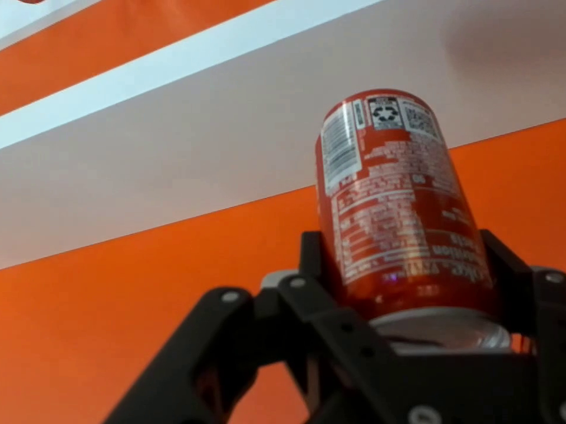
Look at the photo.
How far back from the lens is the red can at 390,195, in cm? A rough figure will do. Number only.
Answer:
14
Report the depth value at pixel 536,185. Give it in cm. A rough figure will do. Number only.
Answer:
34
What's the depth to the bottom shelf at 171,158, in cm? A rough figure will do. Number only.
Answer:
34
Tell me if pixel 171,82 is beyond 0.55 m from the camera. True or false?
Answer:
false
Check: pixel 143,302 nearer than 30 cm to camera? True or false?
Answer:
false
